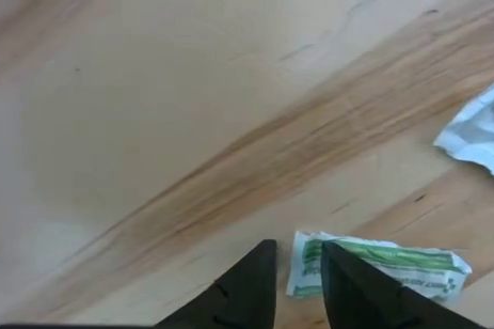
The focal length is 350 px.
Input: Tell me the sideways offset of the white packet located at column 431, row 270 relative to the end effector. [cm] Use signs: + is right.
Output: 4.7
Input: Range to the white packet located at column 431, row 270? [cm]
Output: 11.5
